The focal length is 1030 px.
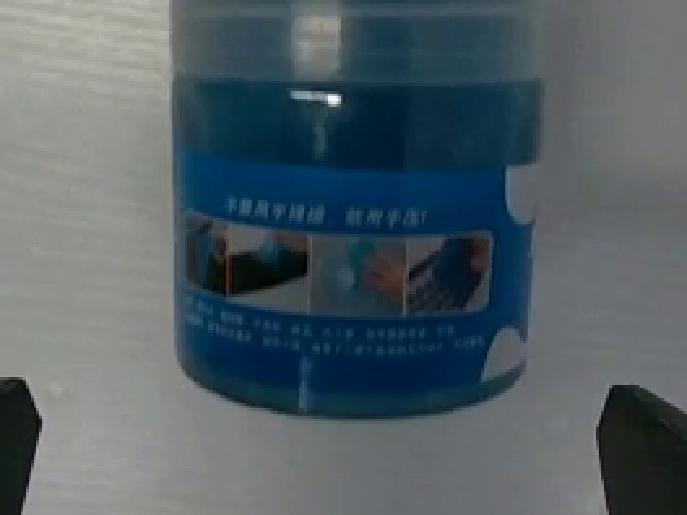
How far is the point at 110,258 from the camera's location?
0.725 ft

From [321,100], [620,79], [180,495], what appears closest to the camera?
[321,100]

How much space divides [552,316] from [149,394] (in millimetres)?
91

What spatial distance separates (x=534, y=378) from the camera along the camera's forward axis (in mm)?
225

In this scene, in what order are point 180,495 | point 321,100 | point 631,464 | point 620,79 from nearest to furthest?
point 631,464 → point 321,100 → point 620,79 → point 180,495

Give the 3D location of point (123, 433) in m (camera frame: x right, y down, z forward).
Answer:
(-0.049, 0.040, 0.230)

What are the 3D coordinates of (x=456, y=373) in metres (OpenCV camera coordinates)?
(0.018, 0.019, 0.163)

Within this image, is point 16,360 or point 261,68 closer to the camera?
point 261,68

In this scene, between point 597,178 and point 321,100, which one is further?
point 597,178

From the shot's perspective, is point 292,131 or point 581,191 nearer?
point 292,131

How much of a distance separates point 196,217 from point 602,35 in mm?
96

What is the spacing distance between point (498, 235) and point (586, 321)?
0.223 ft

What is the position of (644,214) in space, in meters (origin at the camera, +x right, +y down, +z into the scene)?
(0.064, -0.009, 0.217)

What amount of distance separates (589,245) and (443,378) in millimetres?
70

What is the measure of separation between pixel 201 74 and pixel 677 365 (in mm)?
125

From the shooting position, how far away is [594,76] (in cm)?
21.0

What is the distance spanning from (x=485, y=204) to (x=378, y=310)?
24mm

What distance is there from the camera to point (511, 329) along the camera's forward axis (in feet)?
0.556

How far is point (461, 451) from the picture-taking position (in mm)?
229

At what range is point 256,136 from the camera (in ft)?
0.513

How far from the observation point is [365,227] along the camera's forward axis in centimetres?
15.5

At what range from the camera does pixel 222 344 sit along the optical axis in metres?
0.166

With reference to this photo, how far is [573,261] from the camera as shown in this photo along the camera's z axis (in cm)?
21.9
